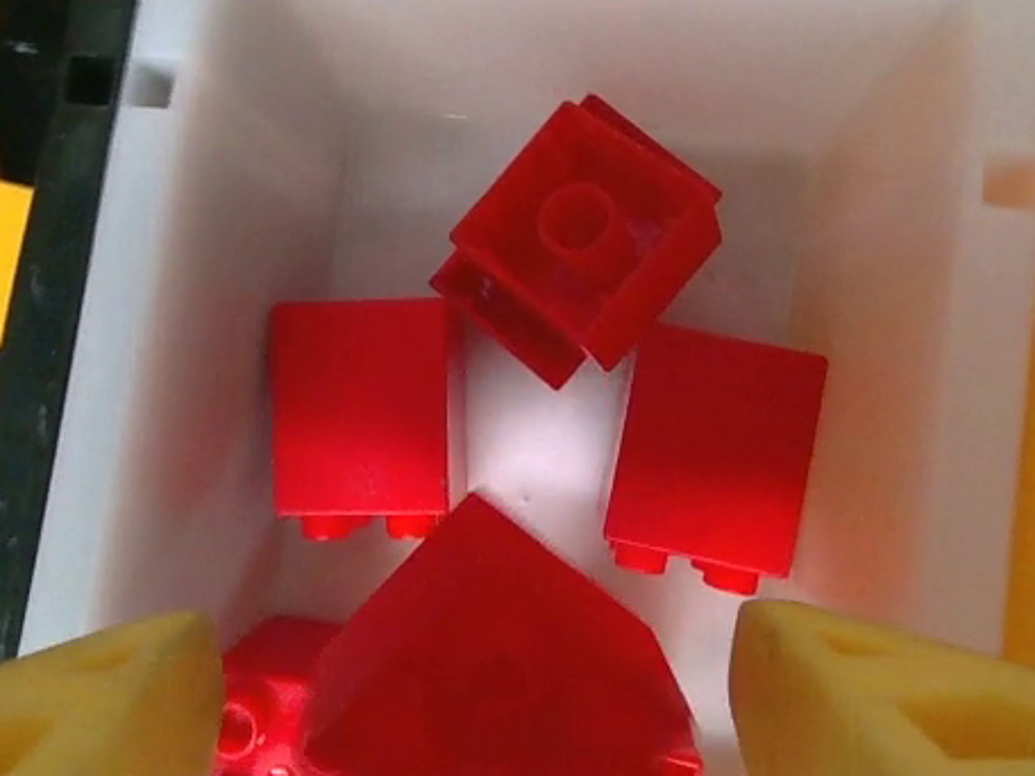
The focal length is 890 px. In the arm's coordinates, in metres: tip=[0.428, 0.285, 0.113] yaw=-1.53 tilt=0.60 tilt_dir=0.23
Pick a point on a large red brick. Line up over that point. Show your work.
Large red brick: at (493, 697)
Spot straight below the gripper: (529, 548)
Error right in the picture ≈ 0.000 m
Error up in the picture ≈ -0.009 m
Picture right, in the arm's axes = (cos(yaw), sin(yaw)) = (cos(-1.53), sin(-1.53)) = (0.041, -0.999)
Picture up, in the arm's axes = (-sin(yaw), cos(yaw)) = (0.999, 0.041)
Move = error right × picture right + error up × picture up = 0.000 × (0.041, -0.999) + (-0.009) × (0.999, 0.041) = (-0.009, 0.000) m
Target = tip + move = (0.428, 0.285) + (-0.009, 0.000) = (0.419, 0.285) m
Length of the move = √((-0.009)² + 0.000²) = 0.009 m
Already lined up (within 0.02 m)? 0.009 < 0.02, so yes
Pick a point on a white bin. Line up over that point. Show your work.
White bin: at (300, 14)
Spot straight below the gripper: (529, 548)
Error right in the picture ≈ -0.031 m
Error up in the picture ≈ 0.092 m
Picture right, in the arm's axes = (cos(yaw), sin(yaw)) = (cos(-1.53), sin(-1.53)) = (0.041, -0.999)
Picture up, in the arm's axes = (-sin(yaw), cos(yaw)) = (0.999, 0.041)
Move = error right × picture right + error up × picture up = -0.031 × (0.041, -0.999) + 0.092 × (0.999, 0.041) = (0.091, 0.035) m
Target = tip + move = (0.428, 0.285) + (0.091, 0.035) = (0.519, 0.320) m
Length of the move = √(0.091² + 0.035²) = 0.097 m
Already lined up (within 0.02 m)? 0.097 ≥ 0.02, so no
